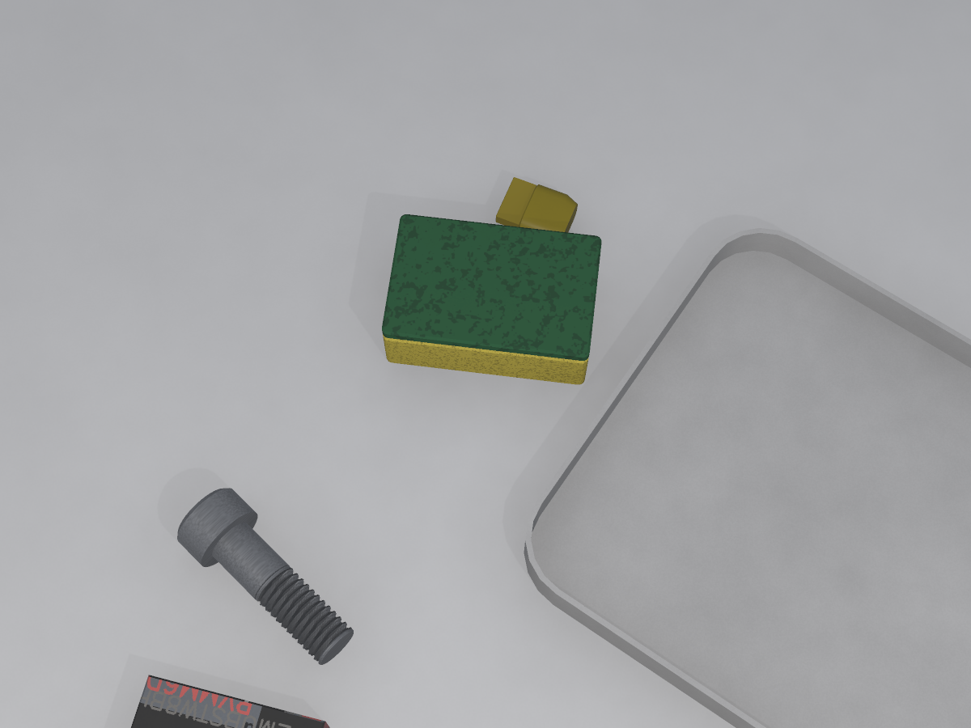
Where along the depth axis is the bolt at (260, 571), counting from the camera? 59.3 centimeters
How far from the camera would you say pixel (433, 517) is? 62.8 centimeters
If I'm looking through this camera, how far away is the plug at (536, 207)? 66.6 centimeters
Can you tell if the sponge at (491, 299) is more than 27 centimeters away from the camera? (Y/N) Y
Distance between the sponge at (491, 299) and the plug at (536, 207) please 6.2 centimeters
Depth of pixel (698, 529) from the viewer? 62.3 centimeters
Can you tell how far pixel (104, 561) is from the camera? 62.0 centimeters
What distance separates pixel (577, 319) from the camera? 62.3 centimeters
